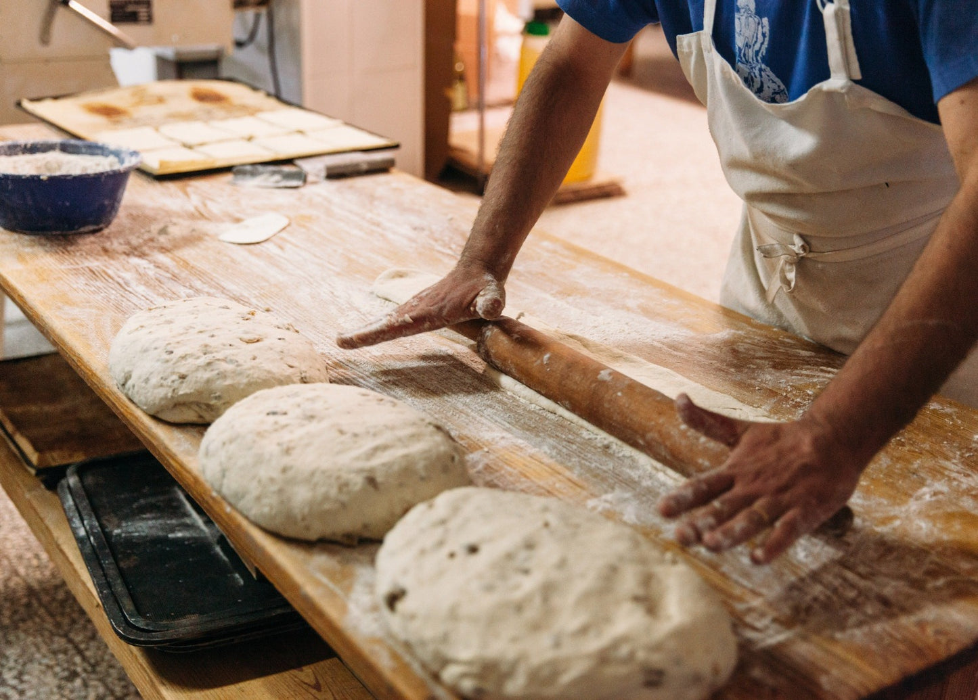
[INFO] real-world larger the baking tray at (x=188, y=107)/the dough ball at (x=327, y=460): the baking tray
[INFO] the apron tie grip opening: 5 cm
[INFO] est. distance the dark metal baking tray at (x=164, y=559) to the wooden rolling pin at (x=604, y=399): 54 cm
